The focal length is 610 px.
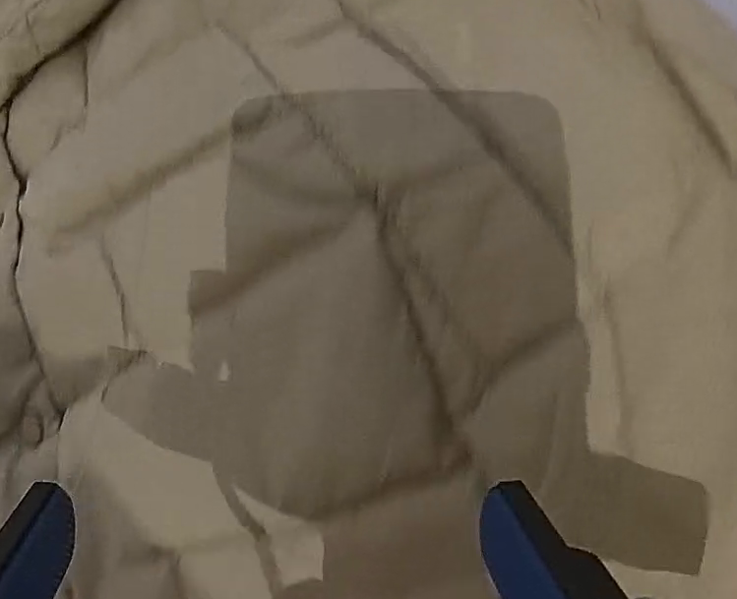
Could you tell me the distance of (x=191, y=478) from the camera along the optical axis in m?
0.182

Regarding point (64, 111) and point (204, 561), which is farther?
point (64, 111)

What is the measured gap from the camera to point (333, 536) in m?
0.161

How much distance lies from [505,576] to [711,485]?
2.79 inches

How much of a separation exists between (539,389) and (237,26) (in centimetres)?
17.1

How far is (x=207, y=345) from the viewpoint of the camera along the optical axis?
0.623 ft

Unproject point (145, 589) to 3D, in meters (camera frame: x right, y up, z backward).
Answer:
(-0.073, -0.098, -0.179)

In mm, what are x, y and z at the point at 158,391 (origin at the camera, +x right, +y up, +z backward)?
(-70, -31, -195)

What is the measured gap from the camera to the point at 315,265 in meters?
0.179

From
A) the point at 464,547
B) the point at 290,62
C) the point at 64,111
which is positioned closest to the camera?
the point at 464,547

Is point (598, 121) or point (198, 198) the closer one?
point (598, 121)

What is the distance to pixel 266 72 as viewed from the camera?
204 mm

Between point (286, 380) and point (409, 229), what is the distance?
0.184ft

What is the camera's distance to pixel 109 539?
0.623ft

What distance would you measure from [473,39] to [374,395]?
0.111 m

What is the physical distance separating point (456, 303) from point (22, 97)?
0.250 metres

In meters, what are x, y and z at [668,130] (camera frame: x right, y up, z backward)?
(0.084, 0.047, -0.150)

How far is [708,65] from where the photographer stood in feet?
0.485

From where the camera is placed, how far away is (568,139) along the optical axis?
6.27 inches

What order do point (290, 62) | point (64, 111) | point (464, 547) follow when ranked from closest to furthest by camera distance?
point (464, 547)
point (290, 62)
point (64, 111)

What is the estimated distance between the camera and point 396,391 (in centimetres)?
16.4

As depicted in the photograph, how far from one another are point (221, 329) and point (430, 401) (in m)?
0.071
